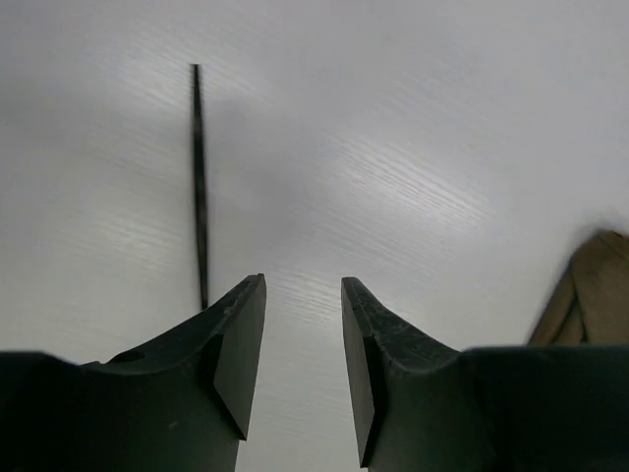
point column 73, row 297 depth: 0.229 m.
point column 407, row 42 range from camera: 0.229 m.
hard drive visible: No.
